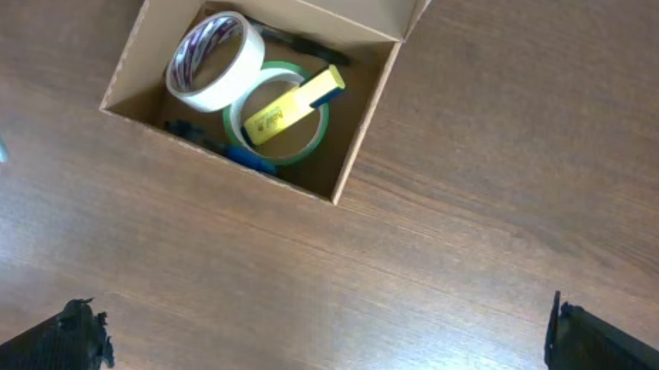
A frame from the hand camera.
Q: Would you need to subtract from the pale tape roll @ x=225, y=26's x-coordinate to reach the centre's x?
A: no
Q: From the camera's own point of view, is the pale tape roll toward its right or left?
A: left
